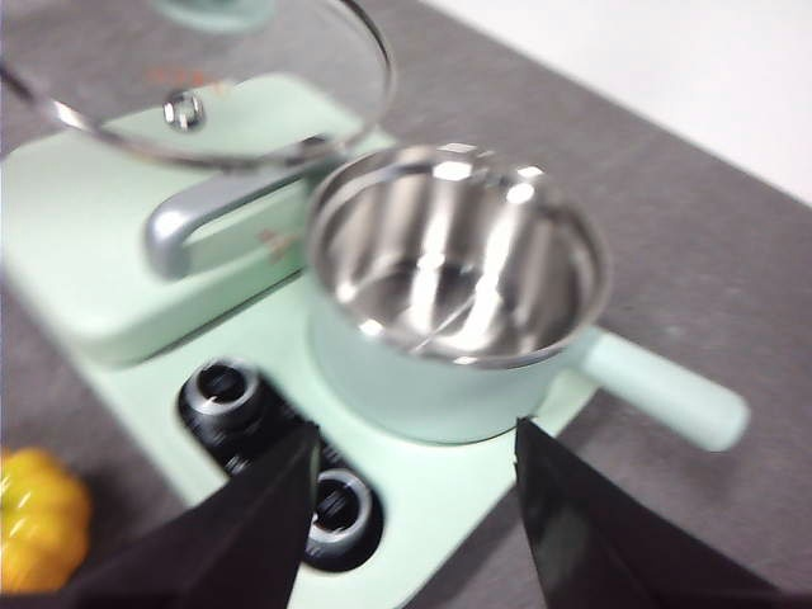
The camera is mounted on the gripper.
The fingertips would draw level with the steamer at x=451, y=291 after a forward move of 0.24 metres.
The sideways correction needed to align the end effector with the steamer at x=451, y=291 is 0.02 metres to the right.
